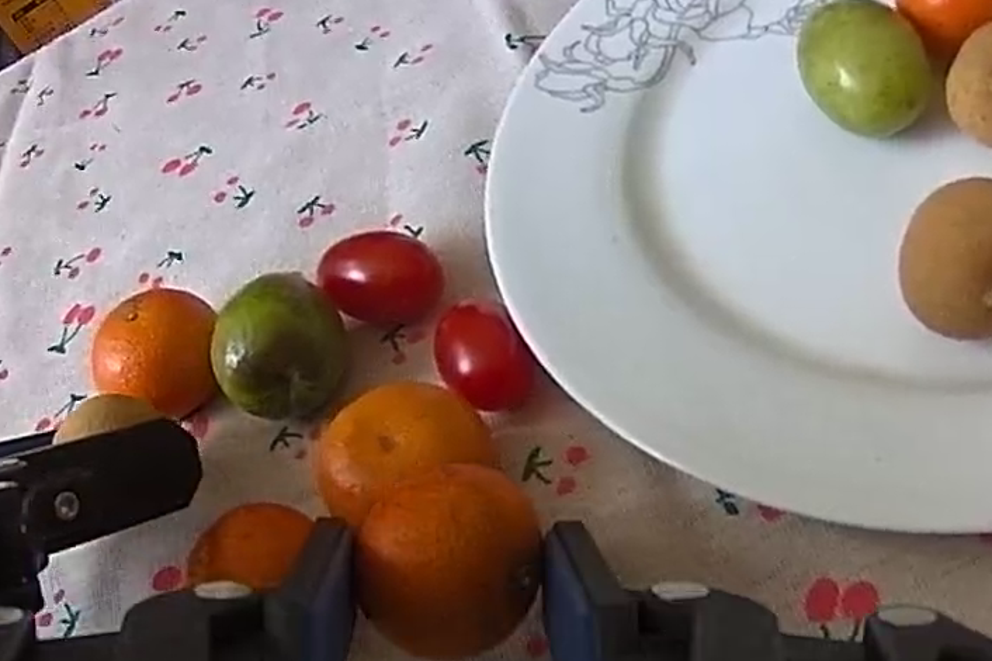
- Making a collage where they overlap and the real depth order is kept, which of the orange near (446,549) or the cherry tomato near (384,276) goes behind?
- The cherry tomato
- Pulled directly away from the camera, would the cherry tomato near (384,276) lead the way ahead of the orange near (446,549)?
- Yes
